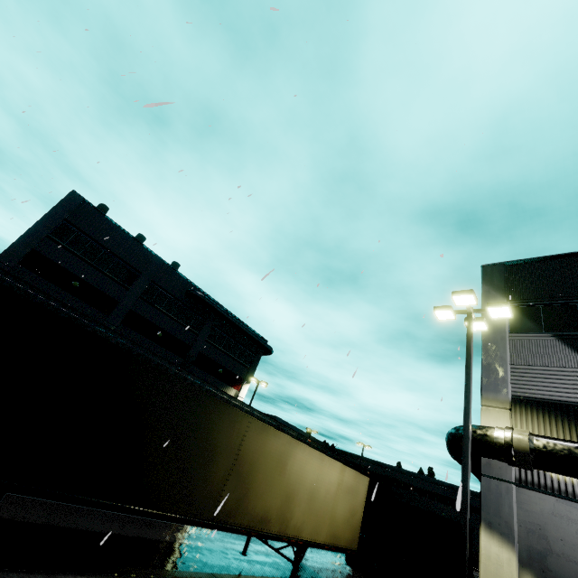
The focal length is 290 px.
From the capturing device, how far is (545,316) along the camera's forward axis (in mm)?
12609

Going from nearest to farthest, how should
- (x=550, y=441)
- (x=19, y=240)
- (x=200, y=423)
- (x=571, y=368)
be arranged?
(x=200, y=423) < (x=550, y=441) < (x=571, y=368) < (x=19, y=240)

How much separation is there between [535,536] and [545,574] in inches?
34.0

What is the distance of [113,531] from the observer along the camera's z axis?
26.1ft

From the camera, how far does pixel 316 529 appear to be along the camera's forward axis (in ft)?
31.7

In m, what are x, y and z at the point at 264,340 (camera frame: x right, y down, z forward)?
(-3.15, 6.58, 36.62)

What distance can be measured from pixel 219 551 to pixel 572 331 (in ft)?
51.3

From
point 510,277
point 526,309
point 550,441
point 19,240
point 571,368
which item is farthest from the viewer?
point 19,240

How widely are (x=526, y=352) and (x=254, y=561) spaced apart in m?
13.3

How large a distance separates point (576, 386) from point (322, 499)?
33.1 ft

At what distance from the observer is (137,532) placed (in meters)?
8.52

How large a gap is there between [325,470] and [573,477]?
7.44m

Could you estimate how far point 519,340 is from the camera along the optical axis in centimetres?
1254

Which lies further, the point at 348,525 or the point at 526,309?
the point at 526,309

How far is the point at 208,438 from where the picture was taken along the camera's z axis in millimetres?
7176

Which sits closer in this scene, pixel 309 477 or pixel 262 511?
pixel 262 511

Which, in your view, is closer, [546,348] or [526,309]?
[546,348]

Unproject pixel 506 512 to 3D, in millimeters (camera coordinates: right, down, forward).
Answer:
(7204, 7414, 9586)

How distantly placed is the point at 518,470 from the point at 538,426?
1.75 metres

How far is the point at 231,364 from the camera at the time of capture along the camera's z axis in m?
32.9

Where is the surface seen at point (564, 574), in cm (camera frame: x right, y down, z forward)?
(792, 823, 832)

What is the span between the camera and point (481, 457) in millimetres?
10797

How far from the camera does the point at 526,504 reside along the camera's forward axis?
9570 millimetres
